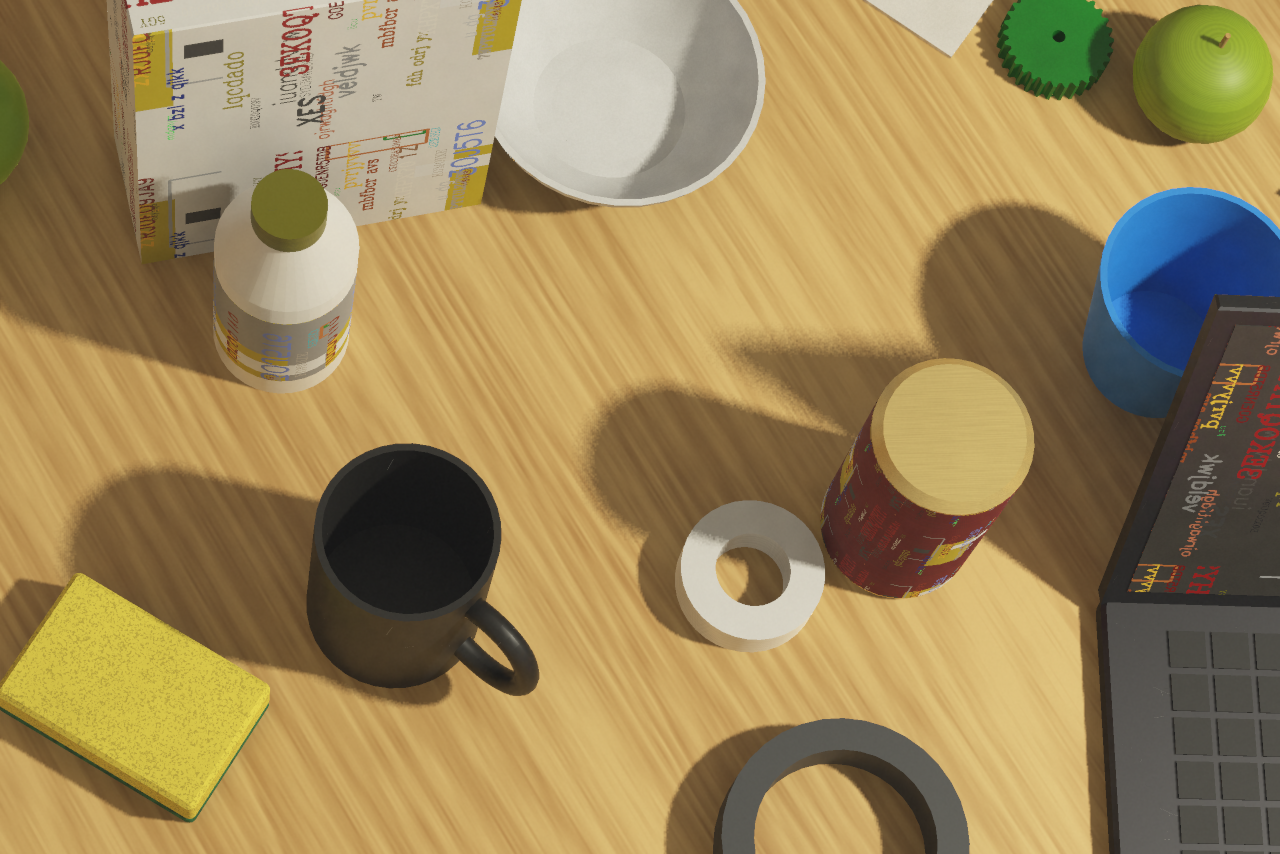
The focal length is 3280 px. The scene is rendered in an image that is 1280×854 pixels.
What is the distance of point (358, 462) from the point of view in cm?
128.6

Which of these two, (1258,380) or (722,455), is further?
(722,455)

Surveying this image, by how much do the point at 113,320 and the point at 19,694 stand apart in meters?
0.177

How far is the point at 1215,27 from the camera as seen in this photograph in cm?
144.9

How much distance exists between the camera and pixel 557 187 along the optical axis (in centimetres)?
139.8

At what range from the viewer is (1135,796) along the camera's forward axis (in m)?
1.370

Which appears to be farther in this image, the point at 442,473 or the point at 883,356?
the point at 883,356

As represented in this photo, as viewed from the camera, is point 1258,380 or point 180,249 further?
point 180,249

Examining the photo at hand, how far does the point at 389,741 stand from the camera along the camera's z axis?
4.430ft

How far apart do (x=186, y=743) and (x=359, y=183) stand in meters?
0.248

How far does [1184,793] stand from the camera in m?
1.372

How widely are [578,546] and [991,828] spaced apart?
0.210 metres

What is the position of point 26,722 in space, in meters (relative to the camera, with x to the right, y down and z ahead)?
(-0.249, 0.120, 1.328)

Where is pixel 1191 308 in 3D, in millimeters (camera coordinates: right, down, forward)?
(246, -53, 1459)

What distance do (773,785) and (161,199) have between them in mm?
351

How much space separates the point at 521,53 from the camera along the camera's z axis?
144.9 centimetres

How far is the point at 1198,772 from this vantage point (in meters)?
1.376
